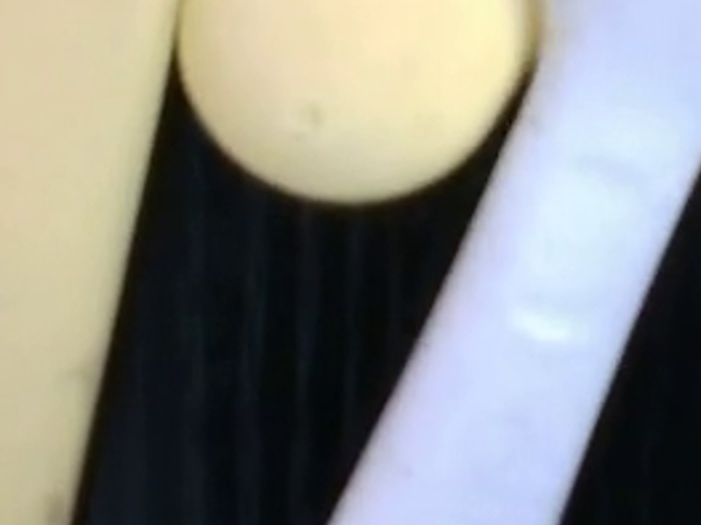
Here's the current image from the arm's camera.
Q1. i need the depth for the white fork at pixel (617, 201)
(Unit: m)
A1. 0.106 m

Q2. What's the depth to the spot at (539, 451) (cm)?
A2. 11.2 cm

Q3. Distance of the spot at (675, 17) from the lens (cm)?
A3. 10.1 cm

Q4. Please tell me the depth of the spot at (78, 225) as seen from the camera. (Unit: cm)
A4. 11.0 cm

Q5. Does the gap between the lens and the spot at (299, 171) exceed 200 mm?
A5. no

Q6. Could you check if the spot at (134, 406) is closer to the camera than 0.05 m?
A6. no

